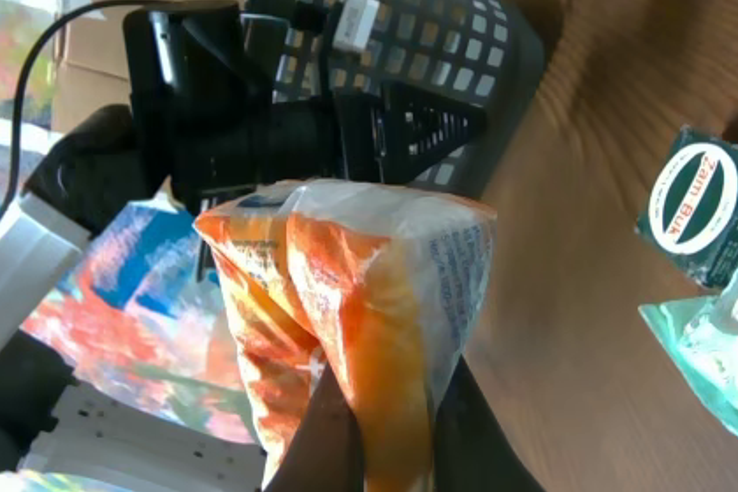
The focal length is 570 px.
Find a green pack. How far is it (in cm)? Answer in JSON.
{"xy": [703, 218], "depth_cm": 26.7}
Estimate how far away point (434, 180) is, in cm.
60.6
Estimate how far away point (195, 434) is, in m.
0.523
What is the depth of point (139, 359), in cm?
121.1
